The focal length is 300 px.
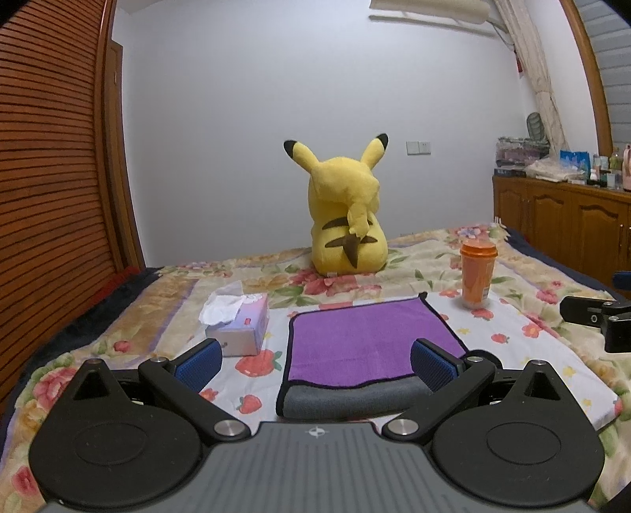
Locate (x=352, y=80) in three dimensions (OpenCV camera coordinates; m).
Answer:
(0.213, -1.217, 1.554)

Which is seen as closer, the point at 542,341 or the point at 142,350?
the point at 542,341

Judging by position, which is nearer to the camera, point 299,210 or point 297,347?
point 297,347

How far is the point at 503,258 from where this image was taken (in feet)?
2.809

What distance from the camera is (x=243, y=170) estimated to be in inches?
67.10

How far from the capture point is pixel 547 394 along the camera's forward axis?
0.220 ft

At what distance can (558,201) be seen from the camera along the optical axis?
115.3cm

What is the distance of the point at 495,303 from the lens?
558 mm

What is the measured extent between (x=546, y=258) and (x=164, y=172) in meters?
2.113

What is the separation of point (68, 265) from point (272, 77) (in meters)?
1.574

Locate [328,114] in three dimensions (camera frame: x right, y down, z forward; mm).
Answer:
(60, -980, 1621)

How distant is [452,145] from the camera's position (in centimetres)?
169.5

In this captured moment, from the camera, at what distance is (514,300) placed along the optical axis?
0.573 m

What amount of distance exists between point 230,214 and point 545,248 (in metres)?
1.952

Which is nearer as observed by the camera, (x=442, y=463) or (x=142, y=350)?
(x=442, y=463)

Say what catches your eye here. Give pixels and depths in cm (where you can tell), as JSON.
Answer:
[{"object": "tissue box", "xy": [241, 322], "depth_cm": 48.1}, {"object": "wooden cabinet", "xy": [568, 217], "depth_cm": 109.3}, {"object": "floral bedspread", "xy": [574, 341]}, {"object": "orange lidded cup", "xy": [477, 274], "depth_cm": 52.4}, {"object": "purple towel", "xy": [367, 343], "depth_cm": 48.3}, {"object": "yellow plush toy", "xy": [345, 213], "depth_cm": 83.1}]

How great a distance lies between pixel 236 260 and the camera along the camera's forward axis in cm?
111.2

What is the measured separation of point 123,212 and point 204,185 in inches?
23.19
